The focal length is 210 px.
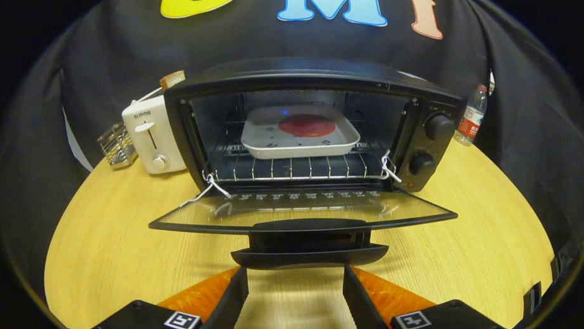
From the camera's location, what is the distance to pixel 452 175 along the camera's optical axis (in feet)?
1.041

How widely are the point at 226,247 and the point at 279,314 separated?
0.356 feet

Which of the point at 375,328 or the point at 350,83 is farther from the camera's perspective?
the point at 350,83

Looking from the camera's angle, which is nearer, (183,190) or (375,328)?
(375,328)

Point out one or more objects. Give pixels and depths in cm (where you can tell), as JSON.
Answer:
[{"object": "white tray", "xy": [269, 144]}, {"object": "lowered glass door", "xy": [300, 209]}, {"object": "toaster oven", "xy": [313, 78], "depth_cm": 17.1}, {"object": "bottle", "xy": [471, 115]}, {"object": "wire holder", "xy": [116, 145]}, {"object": "door handle", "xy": [308, 247]}]

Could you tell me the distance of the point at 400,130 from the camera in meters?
0.223

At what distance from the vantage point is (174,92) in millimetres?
178

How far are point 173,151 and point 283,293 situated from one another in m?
0.293

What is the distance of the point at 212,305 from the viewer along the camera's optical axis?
0.256 ft

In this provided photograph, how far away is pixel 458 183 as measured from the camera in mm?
297

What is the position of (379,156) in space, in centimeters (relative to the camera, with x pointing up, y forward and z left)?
(1.6, 27.8, -12.4)

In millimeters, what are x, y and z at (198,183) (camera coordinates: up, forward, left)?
(-26, 255, 124)

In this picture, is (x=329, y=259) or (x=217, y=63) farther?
(x=217, y=63)

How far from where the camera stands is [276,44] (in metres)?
0.568

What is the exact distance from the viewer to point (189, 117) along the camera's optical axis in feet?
0.668

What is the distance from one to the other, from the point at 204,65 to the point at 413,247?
0.765m

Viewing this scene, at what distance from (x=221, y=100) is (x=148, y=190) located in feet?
0.725

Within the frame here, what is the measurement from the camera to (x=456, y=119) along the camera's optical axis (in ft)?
0.624
